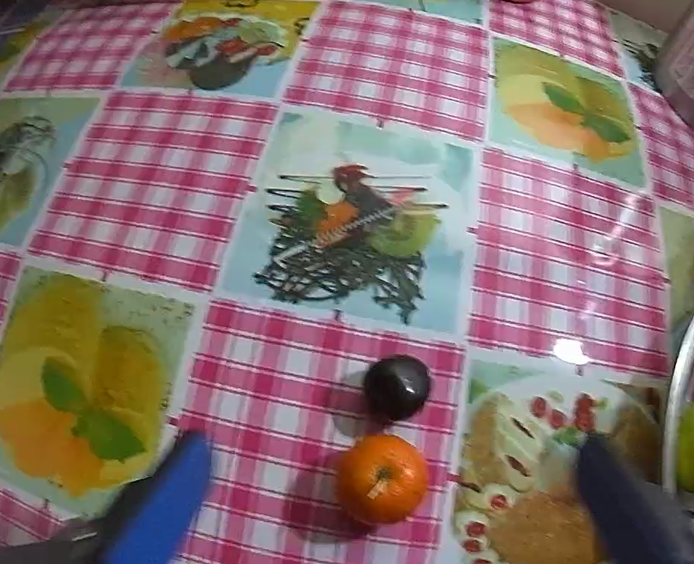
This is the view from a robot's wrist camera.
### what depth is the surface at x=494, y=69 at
Somewhere near 28.1 centimetres.

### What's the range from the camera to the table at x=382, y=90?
Roughly 26.6 centimetres.

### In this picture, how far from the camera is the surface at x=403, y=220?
It's 23.3 centimetres away.

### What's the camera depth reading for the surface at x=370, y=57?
That's 27.7 centimetres.

